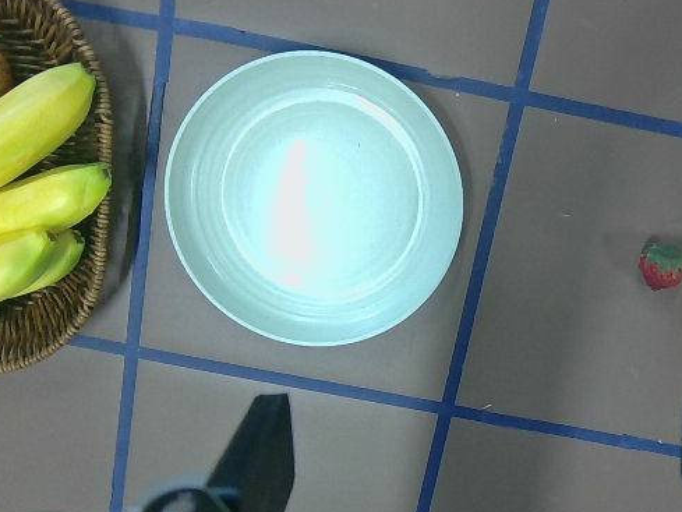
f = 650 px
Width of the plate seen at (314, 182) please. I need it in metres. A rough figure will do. 0.20 m
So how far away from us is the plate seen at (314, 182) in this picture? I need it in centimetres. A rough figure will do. 44 cm
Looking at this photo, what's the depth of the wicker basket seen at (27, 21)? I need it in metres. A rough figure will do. 0.42 m
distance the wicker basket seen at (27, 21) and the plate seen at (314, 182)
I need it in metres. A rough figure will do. 0.21 m
